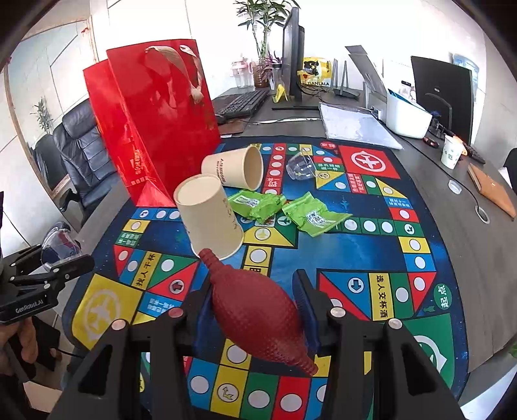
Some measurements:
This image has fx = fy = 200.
Where the small paper cup near column 239, row 168 currently is, that's where the red gift bag near column 149, row 98 should go; what's the move in the camera's left/right, up/down and forward/back directions? (in meters) Roughly is fine. -> right by 0.14; down by 0.12; forward by 0.05
Is the small paper cup near column 239, row 168 less than 0.095 metres wide from edge to edge? -> yes
right or left: where does the keyboard near column 245, row 105 have to go to get to the red gift bag near column 149, row 98? -> left
in the picture, is the green tea packet near column 307, row 212 down or up relative to the keyboard near column 245, row 105? -> down
Is the red gift bag near column 149, row 98 to the left or right of the green tea packet near column 307, row 212 in the image? -> left
Is the keyboard near column 245, row 105 supposed to come closer to the camera or go farther from the camera to get to the small paper cup near column 239, row 168? -> closer
To get the keyboard near column 245, row 105 over to the green tea packet near column 307, row 212, would it have to move closer to the camera or farther from the camera? -> closer
